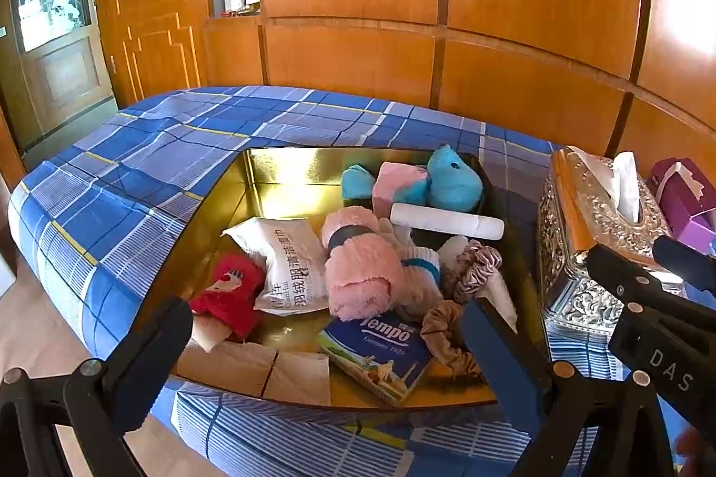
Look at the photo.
The real-world width of the pink towel @ 365,271 is close to 0.05 m.
Measured from the camera, the pink towel @ 365,271 is 0.20 m away.
The distance between the lens and the white packet is 0.24 m.
Along the camera's viewing axis, the gold tray is 0.39 m out.
